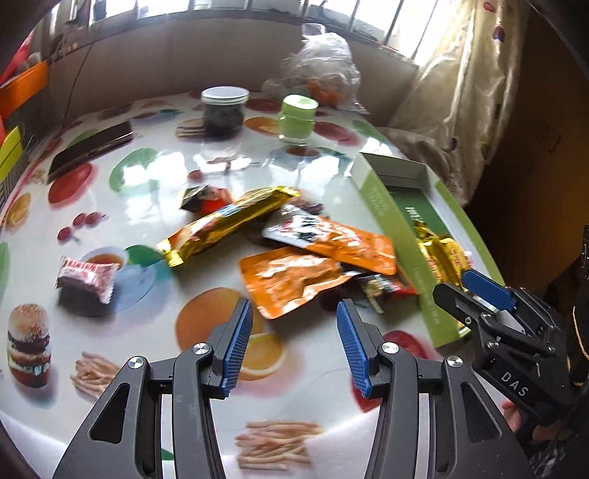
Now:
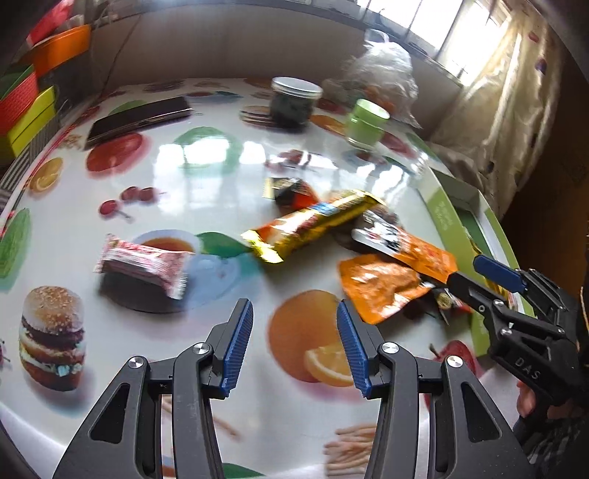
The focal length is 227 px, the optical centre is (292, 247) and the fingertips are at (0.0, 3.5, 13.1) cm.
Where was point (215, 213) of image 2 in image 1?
[142, 228]
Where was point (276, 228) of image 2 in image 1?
[181, 235]
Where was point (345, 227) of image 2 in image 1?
[257, 224]
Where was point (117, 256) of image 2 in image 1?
[65, 273]
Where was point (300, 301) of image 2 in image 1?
[203, 299]
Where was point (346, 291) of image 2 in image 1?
[247, 287]
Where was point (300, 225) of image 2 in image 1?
[200, 229]
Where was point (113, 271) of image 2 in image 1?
[65, 285]
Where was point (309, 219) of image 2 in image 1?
[209, 222]
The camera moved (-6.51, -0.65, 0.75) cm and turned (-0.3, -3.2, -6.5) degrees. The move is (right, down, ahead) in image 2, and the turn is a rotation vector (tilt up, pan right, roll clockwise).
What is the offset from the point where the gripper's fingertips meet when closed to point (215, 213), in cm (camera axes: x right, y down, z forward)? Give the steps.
Match in image 1: (142, 228)
Lens distortion: too large to triangulate
Depth ≈ 17.7 cm
Right of the camera ≈ -6.4 cm
Down from the camera ≈ -2.8 cm
From the fingertips = (right, down, depth) - fingertips = (-6.4, -2.8, 17.7) - (0.0, 3.5, 13.1) = (-6.4, -6.3, 4.6) cm
Between the fingers? no
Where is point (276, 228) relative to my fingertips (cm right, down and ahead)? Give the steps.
Match in image 1: (181, 235)
Lens distortion: too large to triangulate
Depth ≈ 16.0 cm
Right of the camera = (x - centre x) × depth / focal length = (276 - 292) × 16.0 / 227 = -1.1 cm
Down from the camera = (y - centre y) × depth / focal length = (228 - 247) × 16.0 / 227 = -1.3 cm
From the fingertips = (right, down, depth) - fingertips = (-1.1, -1.3, 16.0) - (0.0, 3.5, 13.1) = (-1.1, -4.8, 2.9) cm
Between the fingers? no
